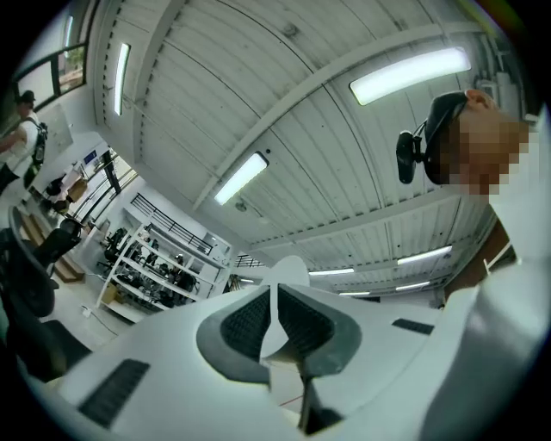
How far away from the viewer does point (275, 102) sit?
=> Roughly 108.9cm from the viewpoint.
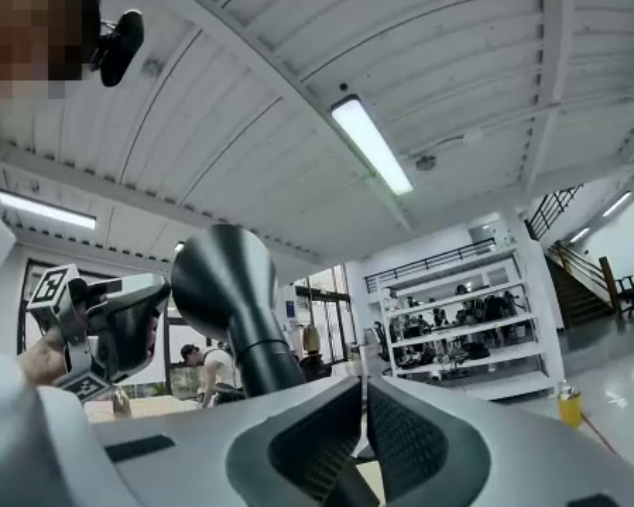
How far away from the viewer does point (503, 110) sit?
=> Roughly 139.2cm from the viewpoint.
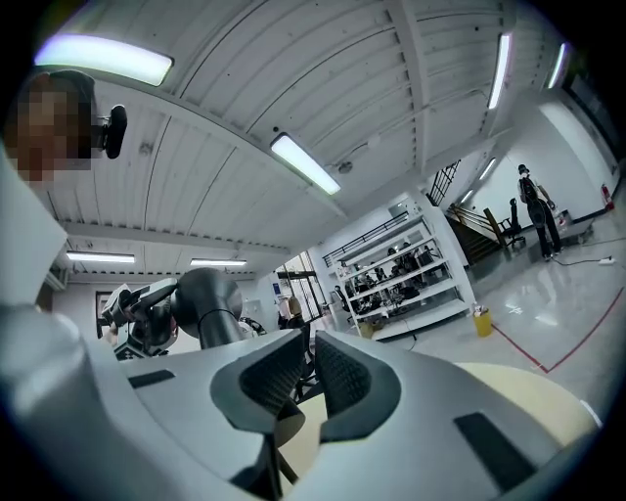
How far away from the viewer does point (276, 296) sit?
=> Roughly 539.7cm from the viewpoint.
